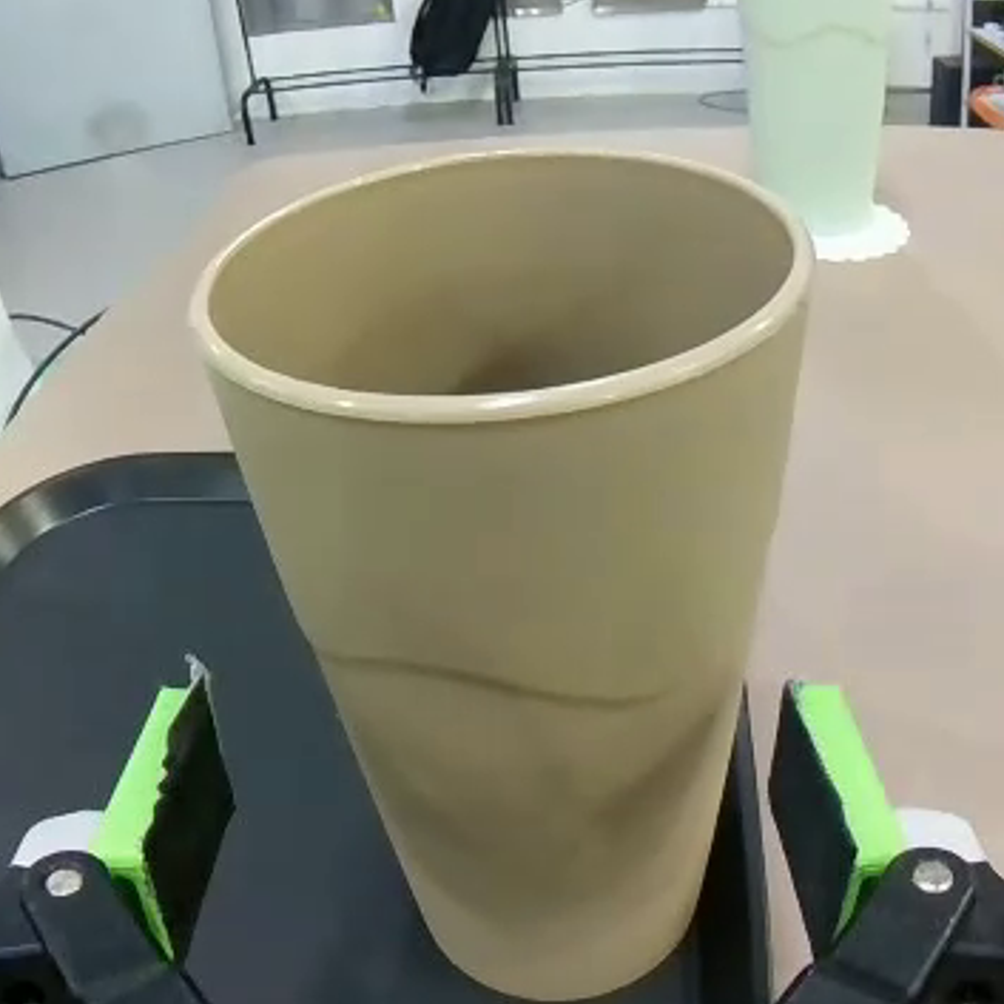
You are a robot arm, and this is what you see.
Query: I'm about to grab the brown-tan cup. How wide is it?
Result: 6.9 cm.
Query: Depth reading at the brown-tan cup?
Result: 18.1 cm.
